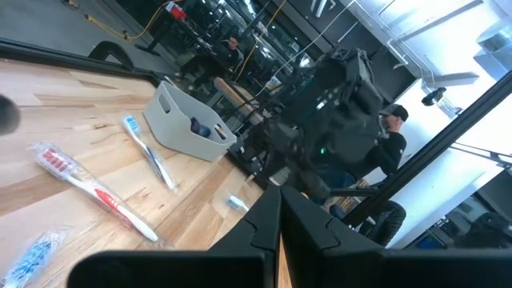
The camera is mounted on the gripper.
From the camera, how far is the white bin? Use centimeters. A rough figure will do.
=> 51 cm
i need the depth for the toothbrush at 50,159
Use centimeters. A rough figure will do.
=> 28 cm
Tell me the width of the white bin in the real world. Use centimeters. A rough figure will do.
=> 20 cm
